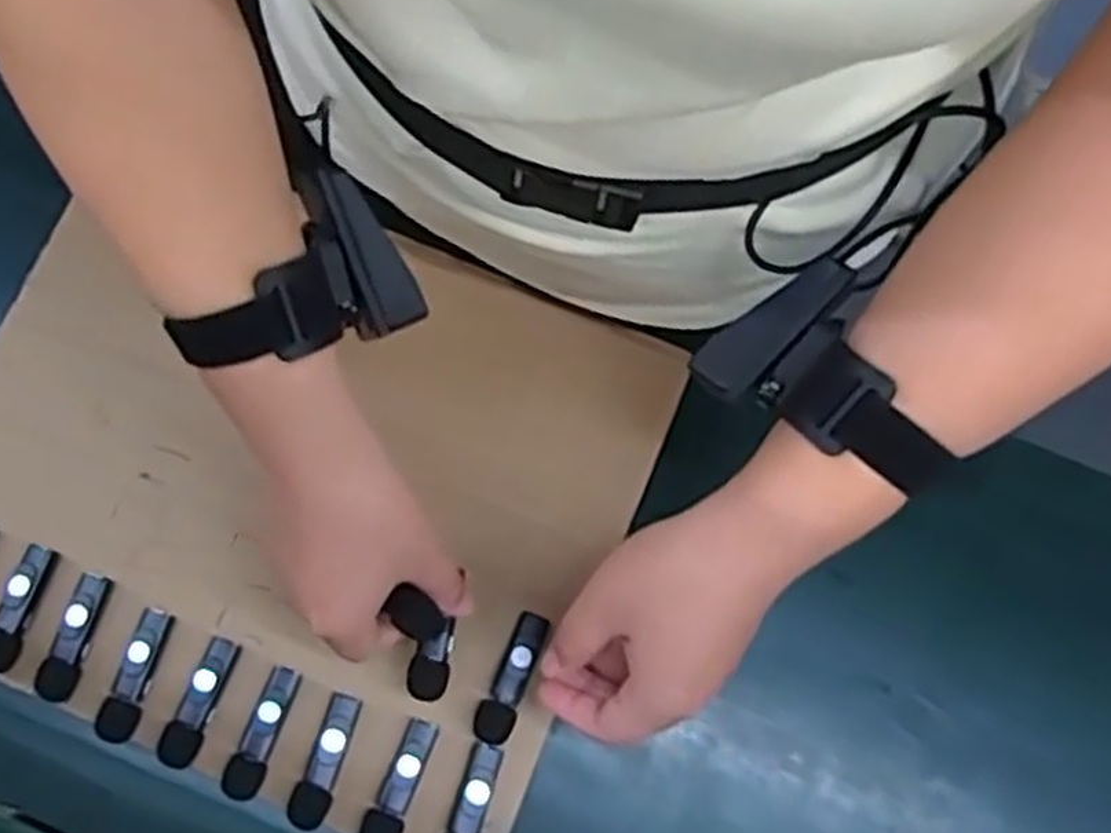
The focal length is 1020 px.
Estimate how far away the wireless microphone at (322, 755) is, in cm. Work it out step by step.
Opposite edges: (353, 697), (299, 829)
Real size parallel to the image plane: about 6.9 cm
Apparent size = sqrt((353 - 299)^2 + (829 - 697)^2) = 143 px
Distance = focal length * real size / apparent size = 1020 * 6.9 / 143 = 49.2 cm
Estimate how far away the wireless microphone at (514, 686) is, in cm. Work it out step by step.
Opposite edges: (535, 613), (483, 743)
Real size parallel to the image plane: about 7.0 cm
Apparent size = sqrt((535 - 483)^2 + (743 - 613)^2) = 140 px
Distance = focal length * real size / apparent size = 1020 * 7.0 / 140 = 51.0 cm
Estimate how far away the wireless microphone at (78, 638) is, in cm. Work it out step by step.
Opposite edges: (98, 575), (48, 701)
Real size parallel to the image plane: about 6.7 cm
Apparent size = sqrt((98 - 48)^2 + (701 - 575)^2) = 136 px
Distance = focal length * real size / apparent size = 1020 * 6.7 / 136 = 50.2 cm
